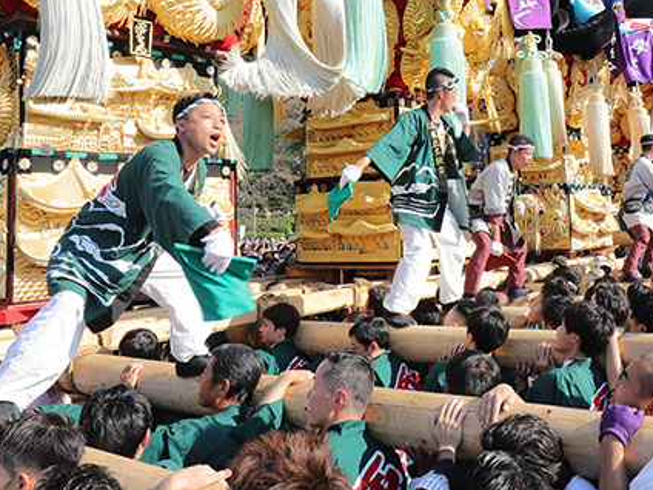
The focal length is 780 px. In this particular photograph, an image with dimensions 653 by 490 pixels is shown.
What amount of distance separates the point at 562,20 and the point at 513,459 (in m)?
9.55

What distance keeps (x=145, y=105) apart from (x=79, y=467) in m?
4.00

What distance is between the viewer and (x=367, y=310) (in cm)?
610

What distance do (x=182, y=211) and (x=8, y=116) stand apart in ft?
8.32

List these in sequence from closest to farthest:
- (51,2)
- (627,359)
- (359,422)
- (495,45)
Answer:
1. (359,422)
2. (627,359)
3. (51,2)
4. (495,45)

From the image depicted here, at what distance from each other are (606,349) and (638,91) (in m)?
9.79

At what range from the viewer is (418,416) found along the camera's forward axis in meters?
2.98

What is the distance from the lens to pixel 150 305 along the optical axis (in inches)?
242

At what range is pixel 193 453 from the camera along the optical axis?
3.43 meters

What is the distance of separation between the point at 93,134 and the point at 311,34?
6.86ft

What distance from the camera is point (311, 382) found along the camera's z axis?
356 cm

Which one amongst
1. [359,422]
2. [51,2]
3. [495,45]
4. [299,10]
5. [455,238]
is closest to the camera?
[359,422]

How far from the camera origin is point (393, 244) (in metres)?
7.67

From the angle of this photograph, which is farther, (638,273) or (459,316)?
(638,273)

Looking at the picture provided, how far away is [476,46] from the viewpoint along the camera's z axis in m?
8.93

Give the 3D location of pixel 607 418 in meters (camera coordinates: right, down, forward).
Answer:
(0.90, 0.56, 2.47)

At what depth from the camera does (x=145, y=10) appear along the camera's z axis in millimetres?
5803

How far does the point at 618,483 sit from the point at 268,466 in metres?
1.13

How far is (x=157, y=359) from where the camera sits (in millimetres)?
4913

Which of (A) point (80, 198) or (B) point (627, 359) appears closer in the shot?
(B) point (627, 359)

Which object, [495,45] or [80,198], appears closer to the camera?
[80,198]

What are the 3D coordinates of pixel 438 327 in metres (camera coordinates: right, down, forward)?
(0.69, 0.50, 4.77)

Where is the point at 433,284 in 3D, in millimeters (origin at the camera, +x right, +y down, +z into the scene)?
(854, 306, 6160)
